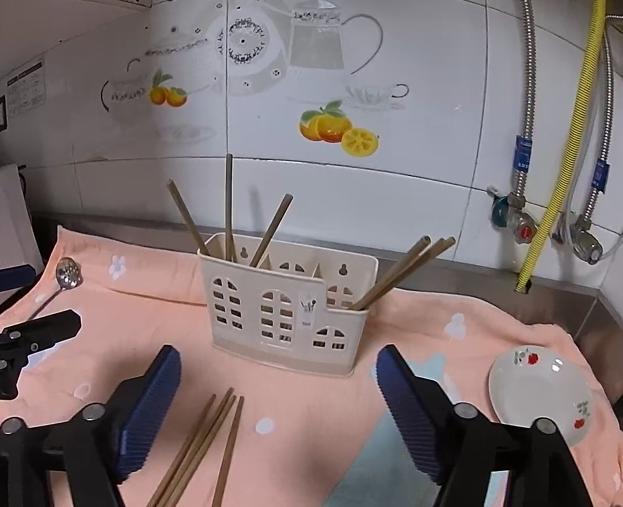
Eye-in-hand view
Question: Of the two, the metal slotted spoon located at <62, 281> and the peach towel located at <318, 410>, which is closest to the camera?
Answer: the peach towel

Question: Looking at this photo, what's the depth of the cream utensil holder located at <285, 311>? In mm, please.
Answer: 330 mm

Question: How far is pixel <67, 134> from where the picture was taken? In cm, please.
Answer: 41.6 cm

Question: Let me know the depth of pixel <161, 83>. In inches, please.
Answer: 14.3 in

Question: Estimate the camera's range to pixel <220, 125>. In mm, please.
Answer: 385 mm

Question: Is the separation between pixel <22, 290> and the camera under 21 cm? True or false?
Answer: false

